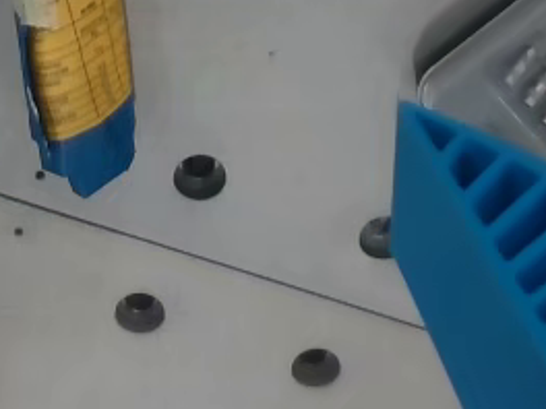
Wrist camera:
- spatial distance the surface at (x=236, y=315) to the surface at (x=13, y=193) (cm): 9.5
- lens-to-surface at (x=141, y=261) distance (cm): 44.7
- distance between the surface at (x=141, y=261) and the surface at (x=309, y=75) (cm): 9.2
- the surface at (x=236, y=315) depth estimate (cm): 46.2
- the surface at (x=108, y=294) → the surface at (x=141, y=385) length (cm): 4.2
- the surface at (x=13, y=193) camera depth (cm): 42.9
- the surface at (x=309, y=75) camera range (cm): 41.7
